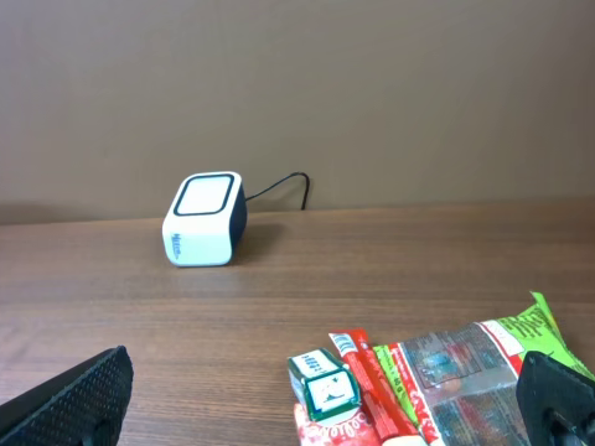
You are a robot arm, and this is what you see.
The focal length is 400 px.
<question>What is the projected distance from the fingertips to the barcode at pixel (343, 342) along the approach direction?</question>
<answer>18.8 centimeters</answer>
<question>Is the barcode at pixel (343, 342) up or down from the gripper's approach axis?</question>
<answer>down</answer>
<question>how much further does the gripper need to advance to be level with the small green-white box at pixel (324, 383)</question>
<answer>13.1 centimeters</answer>
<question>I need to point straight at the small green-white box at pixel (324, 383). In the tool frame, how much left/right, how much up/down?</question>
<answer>left 0.1 centimeters, down 14.3 centimeters</answer>
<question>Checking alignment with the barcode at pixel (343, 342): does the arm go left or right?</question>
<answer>right</answer>
